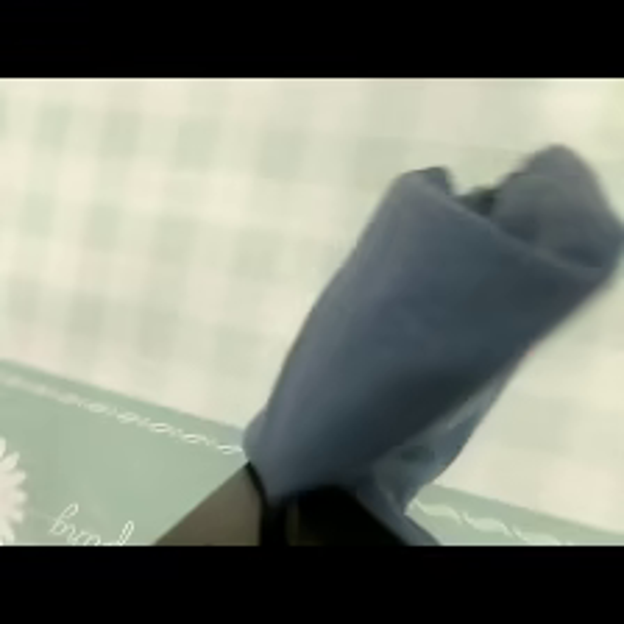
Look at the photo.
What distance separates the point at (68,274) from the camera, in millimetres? Around 592 millimetres.
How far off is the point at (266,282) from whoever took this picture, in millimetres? Its depth is about 506 millimetres.
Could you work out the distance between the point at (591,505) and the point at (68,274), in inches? Estimated: 18.4 inches.
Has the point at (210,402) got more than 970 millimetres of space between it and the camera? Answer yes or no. no
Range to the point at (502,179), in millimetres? It's 433 millimetres away.
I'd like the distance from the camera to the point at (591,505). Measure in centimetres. Close to 42.7 centimetres.
